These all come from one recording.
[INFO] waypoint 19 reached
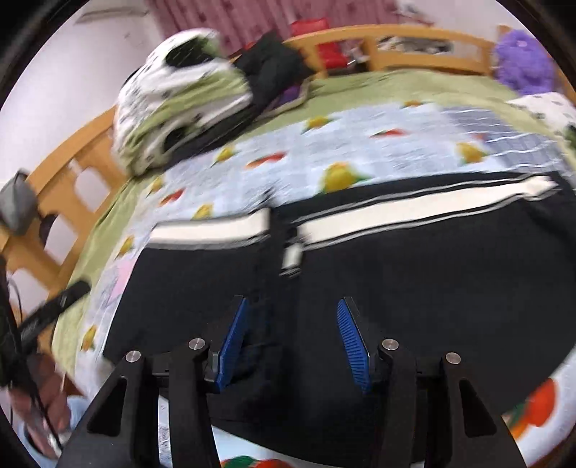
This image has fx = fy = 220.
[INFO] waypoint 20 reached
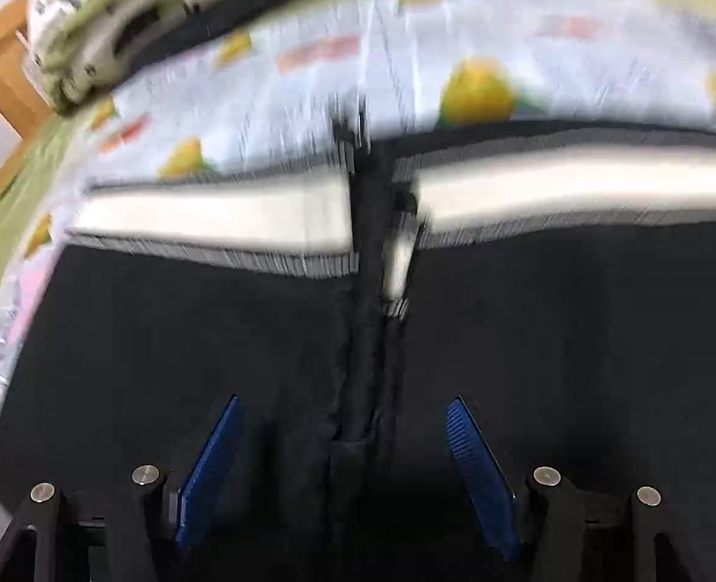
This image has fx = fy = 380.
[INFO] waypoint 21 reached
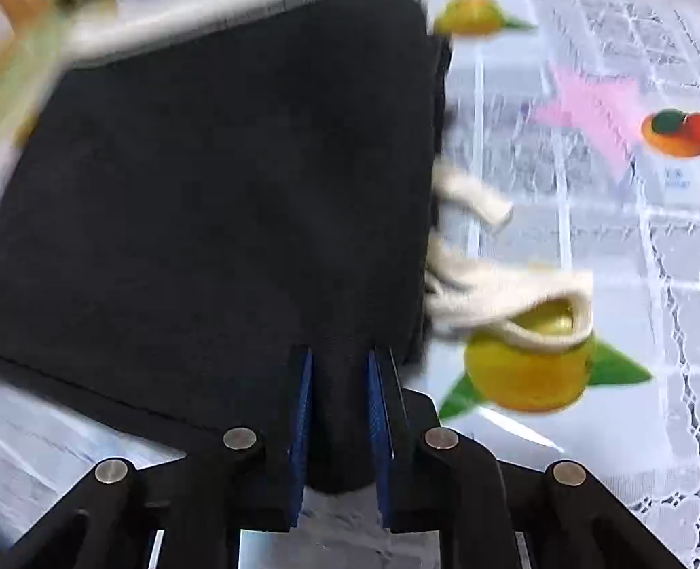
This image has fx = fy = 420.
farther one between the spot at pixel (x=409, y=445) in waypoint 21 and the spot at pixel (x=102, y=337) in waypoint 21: The spot at pixel (x=102, y=337) in waypoint 21
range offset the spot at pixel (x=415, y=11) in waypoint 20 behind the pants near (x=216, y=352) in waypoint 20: 0.165 m
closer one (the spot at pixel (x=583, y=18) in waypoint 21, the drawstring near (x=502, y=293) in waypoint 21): The drawstring near (x=502, y=293) in waypoint 21
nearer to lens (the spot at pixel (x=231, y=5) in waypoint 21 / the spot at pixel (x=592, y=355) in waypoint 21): The spot at pixel (x=592, y=355) in waypoint 21
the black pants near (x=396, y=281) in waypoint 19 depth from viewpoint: 0.180 m
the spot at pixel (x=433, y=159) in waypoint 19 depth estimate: 0.284 m
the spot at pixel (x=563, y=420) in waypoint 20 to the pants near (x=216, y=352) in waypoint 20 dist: 0.141 m
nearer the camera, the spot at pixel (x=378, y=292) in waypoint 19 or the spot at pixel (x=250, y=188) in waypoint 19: The spot at pixel (x=378, y=292) in waypoint 19
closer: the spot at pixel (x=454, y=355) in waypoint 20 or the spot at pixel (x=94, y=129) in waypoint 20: The spot at pixel (x=454, y=355) in waypoint 20
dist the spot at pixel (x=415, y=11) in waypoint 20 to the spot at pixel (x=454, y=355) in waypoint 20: 0.374 m
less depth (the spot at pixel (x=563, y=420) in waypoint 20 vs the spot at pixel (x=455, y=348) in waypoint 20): The spot at pixel (x=563, y=420) in waypoint 20
